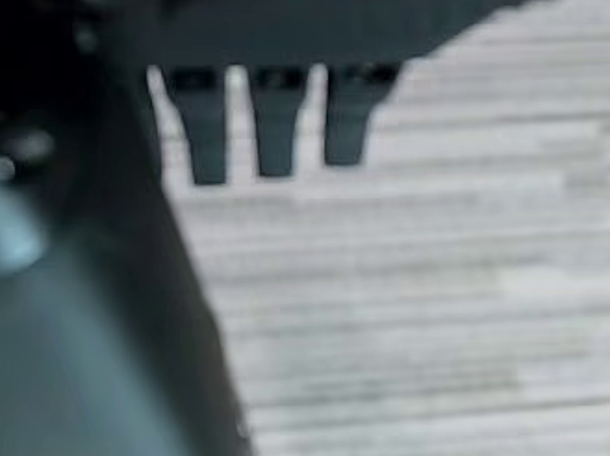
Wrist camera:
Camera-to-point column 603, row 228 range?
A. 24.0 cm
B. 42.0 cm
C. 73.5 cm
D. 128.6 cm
C.
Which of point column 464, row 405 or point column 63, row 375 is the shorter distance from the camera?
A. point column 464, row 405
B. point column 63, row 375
B.
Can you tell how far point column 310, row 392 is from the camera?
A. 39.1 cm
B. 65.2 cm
B.
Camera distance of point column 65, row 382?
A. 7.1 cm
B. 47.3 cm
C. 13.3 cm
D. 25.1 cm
A.
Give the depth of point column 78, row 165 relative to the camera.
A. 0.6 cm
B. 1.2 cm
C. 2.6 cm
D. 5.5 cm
D.
